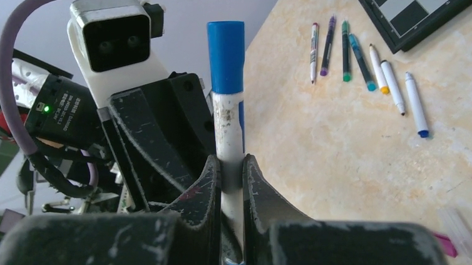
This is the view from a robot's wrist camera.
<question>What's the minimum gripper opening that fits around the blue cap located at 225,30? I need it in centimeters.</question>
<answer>1.6 centimeters</answer>
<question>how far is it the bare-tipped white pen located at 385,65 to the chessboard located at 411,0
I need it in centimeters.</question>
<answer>8.1 centimeters</answer>
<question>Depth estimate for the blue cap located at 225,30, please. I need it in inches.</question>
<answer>4.5 inches</answer>
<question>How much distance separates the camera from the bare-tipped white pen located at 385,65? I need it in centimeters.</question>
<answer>33.8 centimeters</answer>
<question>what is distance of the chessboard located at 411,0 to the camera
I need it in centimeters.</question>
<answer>32.6 centimeters</answer>
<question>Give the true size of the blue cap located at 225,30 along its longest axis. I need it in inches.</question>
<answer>1.2 inches</answer>
